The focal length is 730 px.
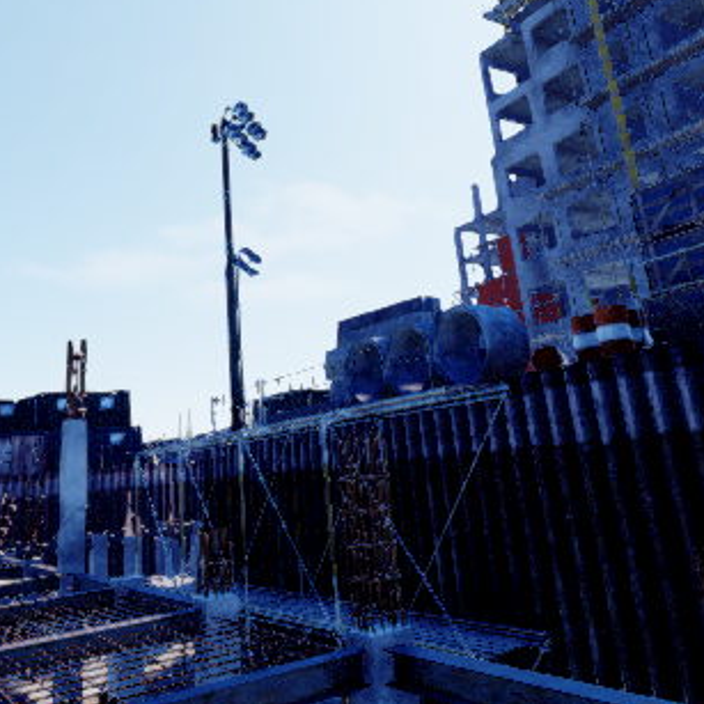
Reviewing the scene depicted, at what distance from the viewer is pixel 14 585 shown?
70.3ft

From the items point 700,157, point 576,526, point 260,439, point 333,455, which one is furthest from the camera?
point 700,157

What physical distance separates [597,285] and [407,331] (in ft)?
112

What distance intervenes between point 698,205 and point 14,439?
4455 cm

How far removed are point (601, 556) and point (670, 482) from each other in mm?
1778

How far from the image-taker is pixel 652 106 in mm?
36948

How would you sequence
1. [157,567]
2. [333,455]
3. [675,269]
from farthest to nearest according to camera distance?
[157,567] → [333,455] → [675,269]

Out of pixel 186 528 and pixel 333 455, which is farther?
pixel 186 528

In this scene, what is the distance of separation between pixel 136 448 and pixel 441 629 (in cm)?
3986

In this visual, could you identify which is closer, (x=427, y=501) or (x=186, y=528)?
(x=427, y=501)

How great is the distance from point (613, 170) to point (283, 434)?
27.0 metres

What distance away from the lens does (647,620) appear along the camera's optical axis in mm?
11647

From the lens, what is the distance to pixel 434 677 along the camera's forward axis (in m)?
9.13

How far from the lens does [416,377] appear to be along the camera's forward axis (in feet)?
58.7

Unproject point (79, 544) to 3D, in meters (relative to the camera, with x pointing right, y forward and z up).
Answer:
(-7.75, 22.22, -5.18)

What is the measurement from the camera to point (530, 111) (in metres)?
47.8

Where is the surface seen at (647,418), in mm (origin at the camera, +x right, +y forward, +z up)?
(4459, 11553, -879)

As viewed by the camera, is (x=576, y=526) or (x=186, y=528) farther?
(x=186, y=528)

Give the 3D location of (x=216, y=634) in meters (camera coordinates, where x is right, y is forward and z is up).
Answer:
(-2.10, 12.42, -4.17)

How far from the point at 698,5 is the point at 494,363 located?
108ft

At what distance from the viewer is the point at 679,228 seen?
11.8 meters

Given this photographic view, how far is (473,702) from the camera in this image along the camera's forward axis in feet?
28.3
